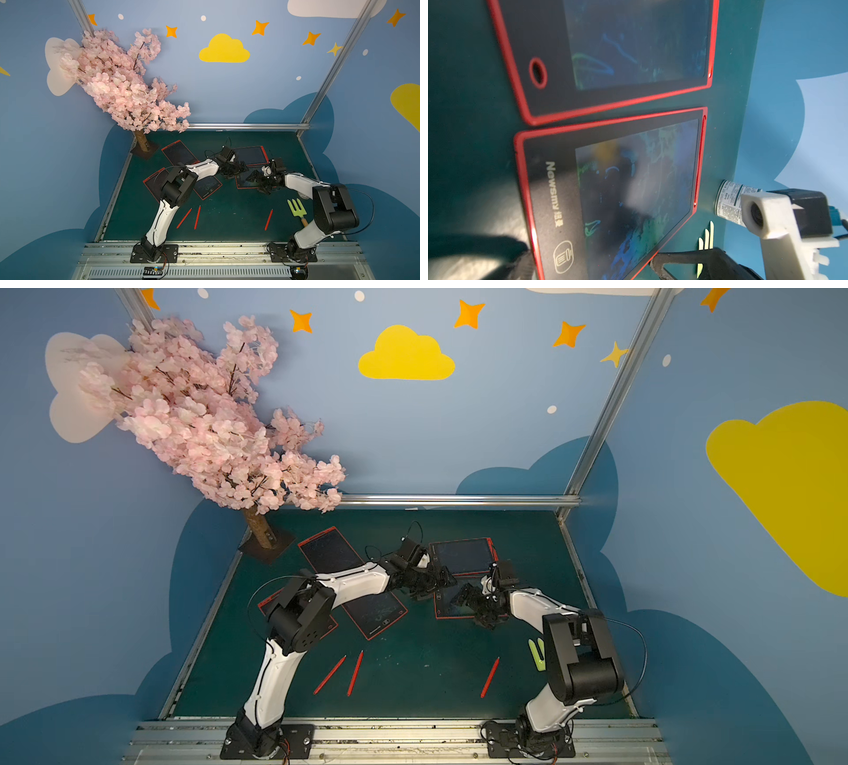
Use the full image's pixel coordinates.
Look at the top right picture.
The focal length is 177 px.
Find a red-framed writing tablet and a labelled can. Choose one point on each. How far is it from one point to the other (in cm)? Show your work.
Red-framed writing tablet: pixel (612, 198), depth ~ 13.1 cm
Labelled can: pixel (727, 201), depth ~ 32.0 cm
Gap across the image ~ 20.6 cm
Depth gap = 32.0 - 13.1 = 18.9 cm
Straight-line distance = sqrt(gap across the image**2 + depth gap**2) = sqrt(20.6**2 + 18.9**2) = 28.0 cm
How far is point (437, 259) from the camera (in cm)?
6.8
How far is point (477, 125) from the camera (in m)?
0.069
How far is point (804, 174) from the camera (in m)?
0.374
